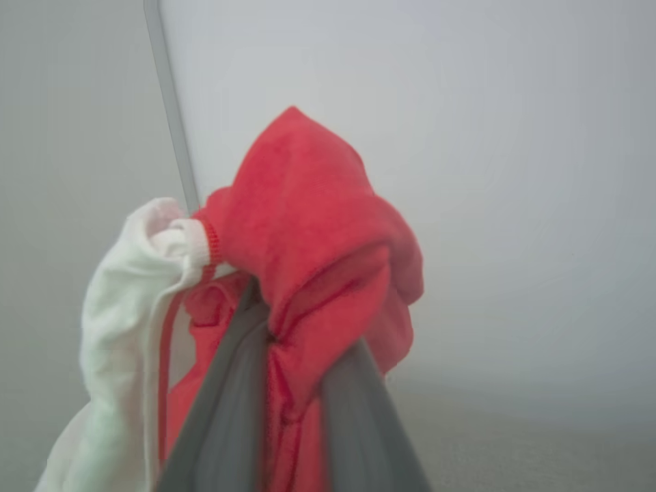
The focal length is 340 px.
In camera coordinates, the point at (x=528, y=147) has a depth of 42.8 cm.
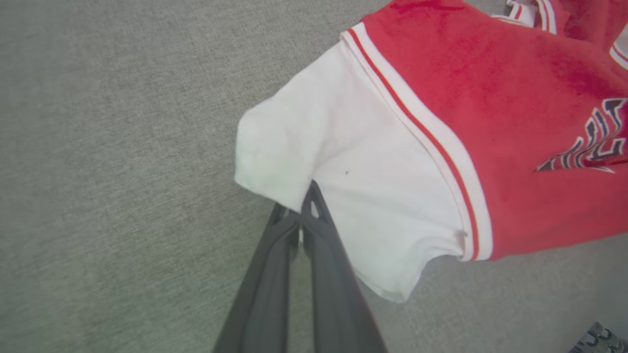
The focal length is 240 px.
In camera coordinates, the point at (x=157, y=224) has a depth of 11.9 cm.
